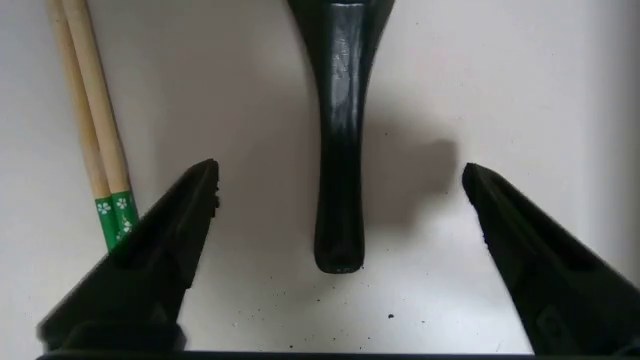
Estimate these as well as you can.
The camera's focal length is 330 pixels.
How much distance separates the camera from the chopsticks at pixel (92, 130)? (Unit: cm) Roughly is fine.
13 cm, roughly.

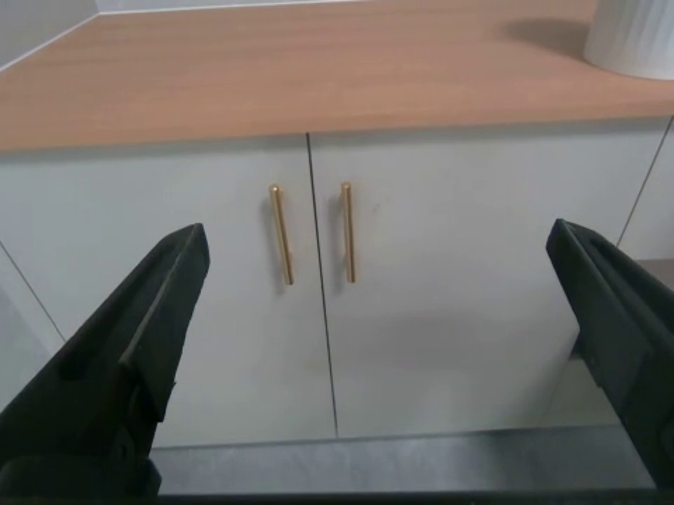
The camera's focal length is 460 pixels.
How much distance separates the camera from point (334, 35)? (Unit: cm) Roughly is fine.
67 cm, roughly.

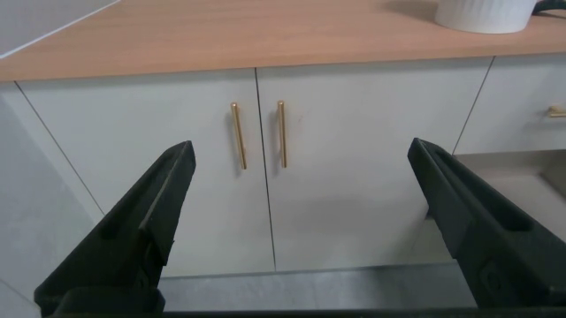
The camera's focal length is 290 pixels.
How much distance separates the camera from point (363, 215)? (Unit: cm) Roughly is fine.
68 cm, roughly.

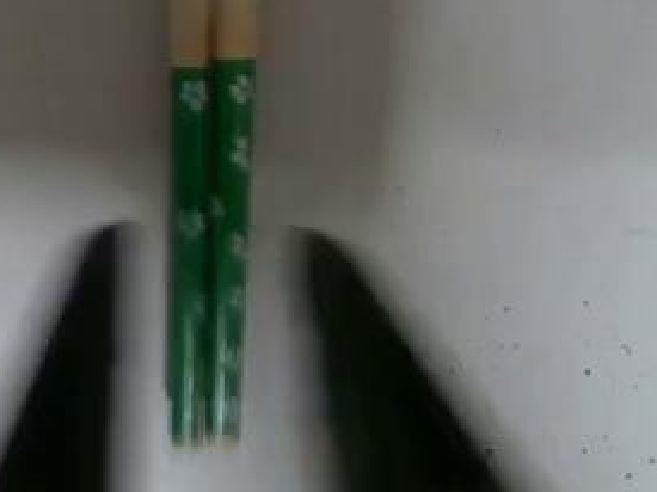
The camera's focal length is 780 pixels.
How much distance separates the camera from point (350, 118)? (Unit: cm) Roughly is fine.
14 cm, roughly.

